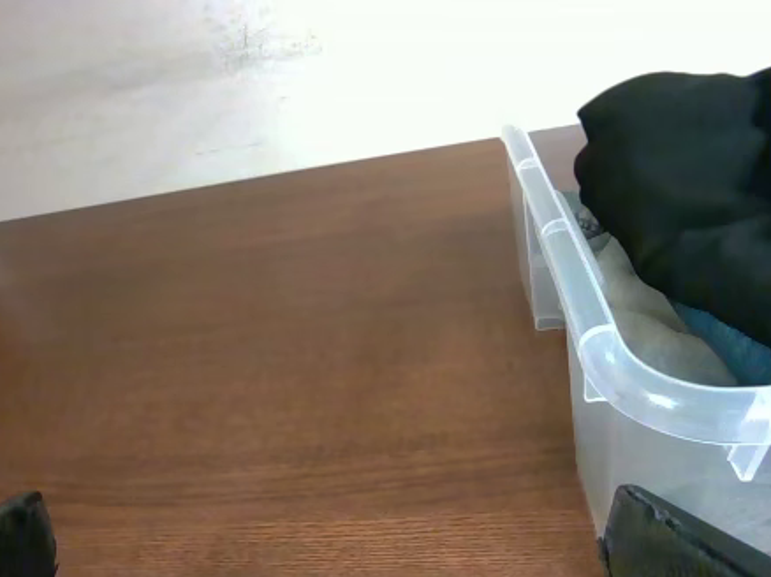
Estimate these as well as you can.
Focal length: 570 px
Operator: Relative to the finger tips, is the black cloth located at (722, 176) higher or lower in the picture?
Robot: Higher.
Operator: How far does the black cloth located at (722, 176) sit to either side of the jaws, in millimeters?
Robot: Right 169 mm.
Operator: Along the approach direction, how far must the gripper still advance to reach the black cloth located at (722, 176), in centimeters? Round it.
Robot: About 18 cm.
